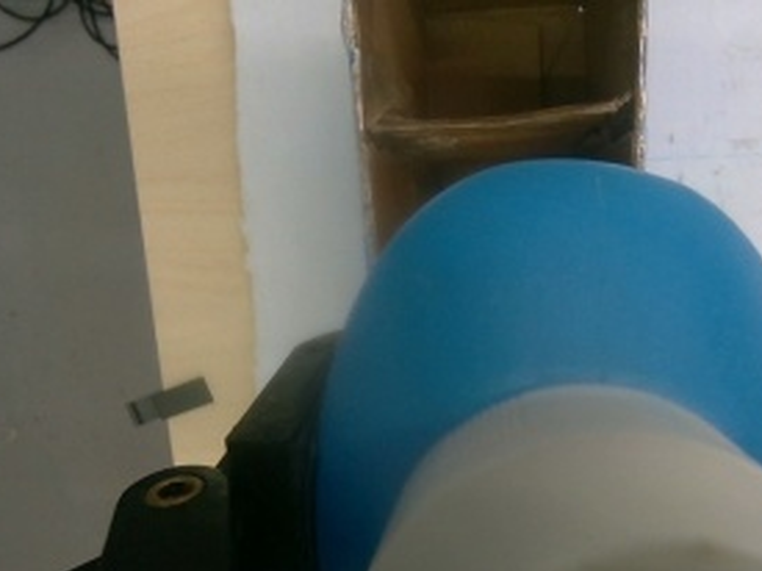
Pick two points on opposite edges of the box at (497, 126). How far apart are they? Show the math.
Real size ≈ 10.4 cm
Endpoints: (358, 126), (638, 126)
Apparent size = 638 − 358 = 280 px
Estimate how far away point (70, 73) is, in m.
1.044
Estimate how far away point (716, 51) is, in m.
0.361
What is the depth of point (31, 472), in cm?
118.5
